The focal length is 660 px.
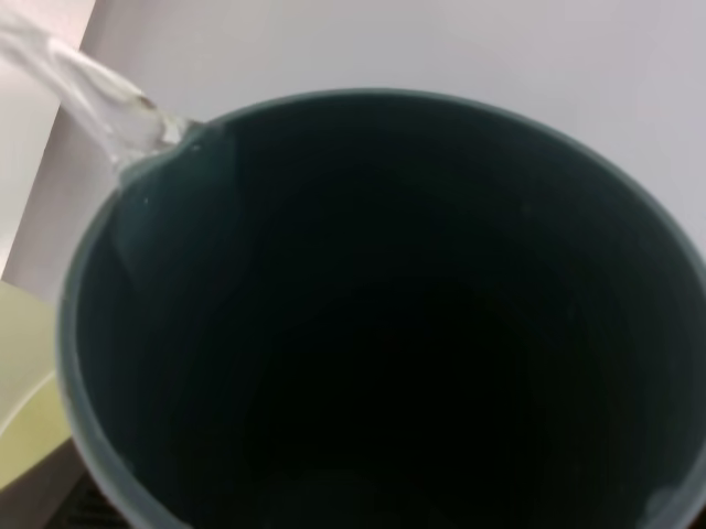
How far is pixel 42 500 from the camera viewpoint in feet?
0.278

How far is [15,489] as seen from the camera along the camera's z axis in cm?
8.3

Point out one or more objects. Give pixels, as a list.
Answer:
- thin clear stream (88, 95)
- dark cup (375, 330)

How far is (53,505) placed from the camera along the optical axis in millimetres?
87
